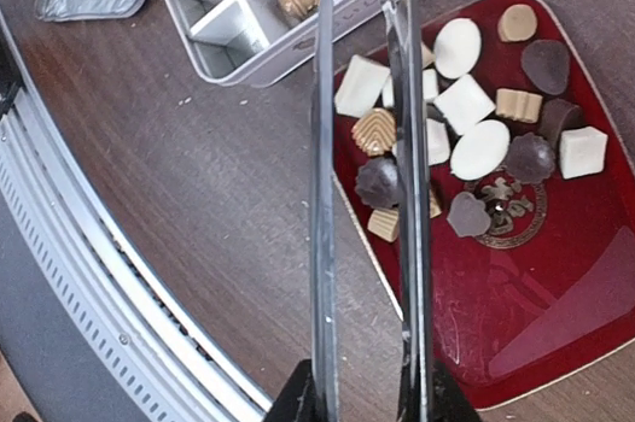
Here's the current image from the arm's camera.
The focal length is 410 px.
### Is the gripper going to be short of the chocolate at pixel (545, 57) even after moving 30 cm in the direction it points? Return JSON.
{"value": false}

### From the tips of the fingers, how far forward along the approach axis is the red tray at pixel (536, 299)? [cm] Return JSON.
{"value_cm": 11.9}

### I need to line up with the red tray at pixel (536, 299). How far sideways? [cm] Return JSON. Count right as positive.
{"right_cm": 10.9}

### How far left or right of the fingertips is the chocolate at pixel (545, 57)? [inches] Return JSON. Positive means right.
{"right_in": 4.2}

